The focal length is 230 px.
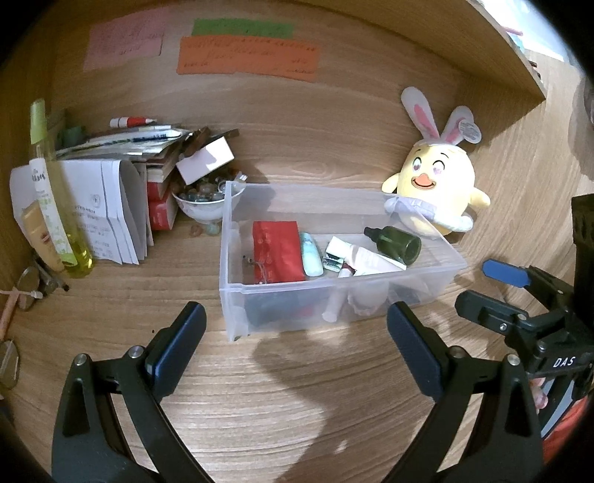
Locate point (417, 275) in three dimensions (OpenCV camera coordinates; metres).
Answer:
(0.114, 0.033, 0.191)

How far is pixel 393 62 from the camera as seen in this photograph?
11.32 inches

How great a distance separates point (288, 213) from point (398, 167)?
0.29 meters

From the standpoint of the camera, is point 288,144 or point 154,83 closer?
point 154,83

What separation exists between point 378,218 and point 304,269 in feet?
0.55

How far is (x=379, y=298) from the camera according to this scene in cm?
20.4

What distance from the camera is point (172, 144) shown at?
0.24 m

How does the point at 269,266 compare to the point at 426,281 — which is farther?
the point at 269,266

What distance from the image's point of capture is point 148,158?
188mm

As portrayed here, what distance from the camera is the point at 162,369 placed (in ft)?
0.20

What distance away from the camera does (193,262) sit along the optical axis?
257 mm

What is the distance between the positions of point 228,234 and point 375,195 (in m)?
0.23

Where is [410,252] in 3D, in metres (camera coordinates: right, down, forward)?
(0.149, 0.016, 0.272)

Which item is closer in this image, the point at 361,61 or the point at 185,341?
the point at 185,341

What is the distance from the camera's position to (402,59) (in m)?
0.28

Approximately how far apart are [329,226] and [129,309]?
0.942ft

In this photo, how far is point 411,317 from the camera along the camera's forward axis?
91mm

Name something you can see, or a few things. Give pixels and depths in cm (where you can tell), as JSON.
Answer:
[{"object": "clear plastic bin", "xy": [238, 282]}, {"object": "pale blue tube", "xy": [311, 254], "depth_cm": 27.2}, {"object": "coloured notes", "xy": [247, 55], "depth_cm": 24.8}, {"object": "tall yellow spray bottle", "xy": [56, 208]}, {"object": "small white box", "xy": [205, 163], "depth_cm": 26.7}, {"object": "dark green bottle", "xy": [397, 245], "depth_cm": 27.9}]
